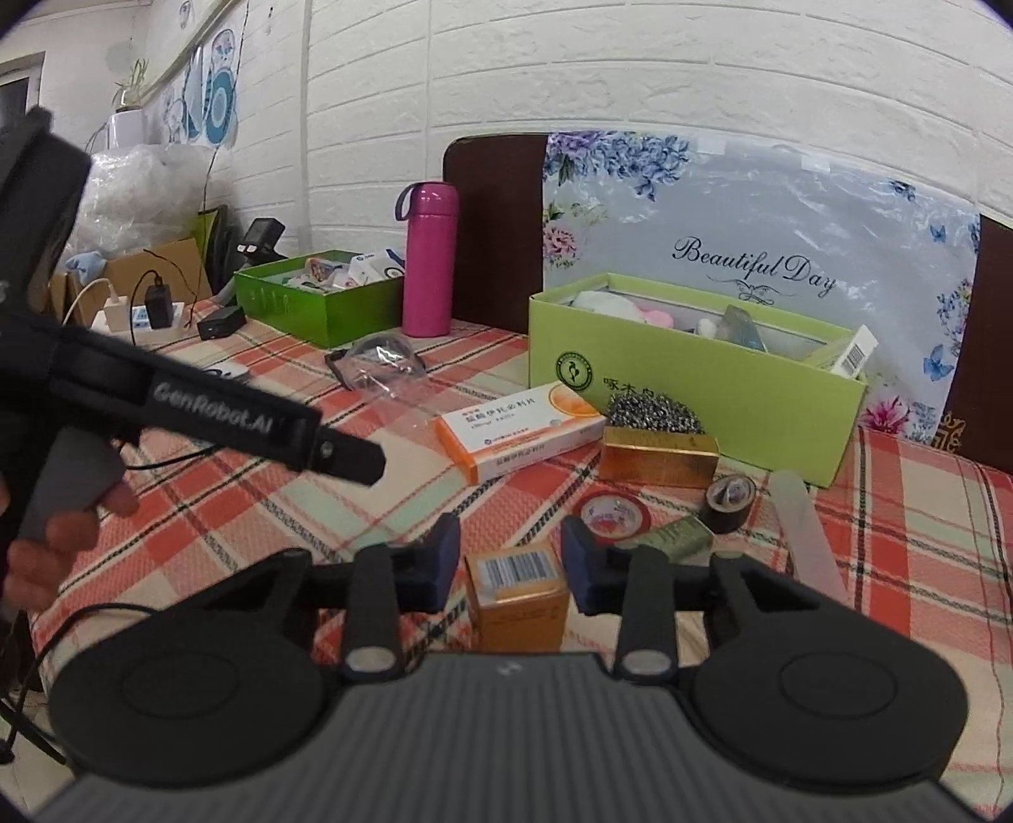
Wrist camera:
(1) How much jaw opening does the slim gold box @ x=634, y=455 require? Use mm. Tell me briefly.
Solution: 36 millimeters wide.
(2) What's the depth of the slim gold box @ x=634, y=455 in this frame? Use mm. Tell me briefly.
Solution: Roughly 304 millimeters from the viewpoint.
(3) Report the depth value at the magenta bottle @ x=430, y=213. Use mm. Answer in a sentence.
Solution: Its depth is about 532 millimeters.
